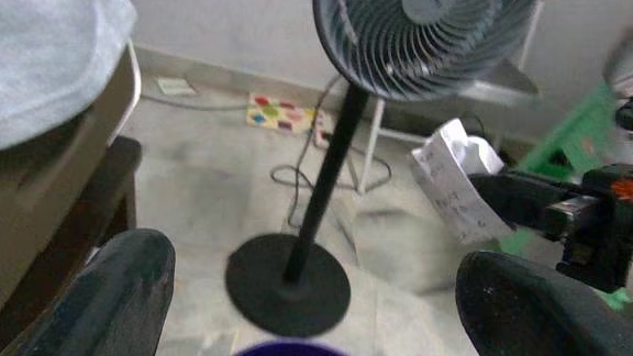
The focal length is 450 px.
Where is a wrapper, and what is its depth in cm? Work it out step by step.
Position in the image: (454, 180)
Opposite edges: (433, 135), (504, 236)
Span in the image = √((504 − 433)² + (236 − 135)²) = 123 px
True span ≈ 8.4 cm
Depth = focal length × true span ÷ span in the image = 450 × 8.4 ÷ 123 = 30.7 cm
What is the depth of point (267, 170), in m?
1.29
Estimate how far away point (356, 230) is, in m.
1.22
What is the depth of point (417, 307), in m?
1.10
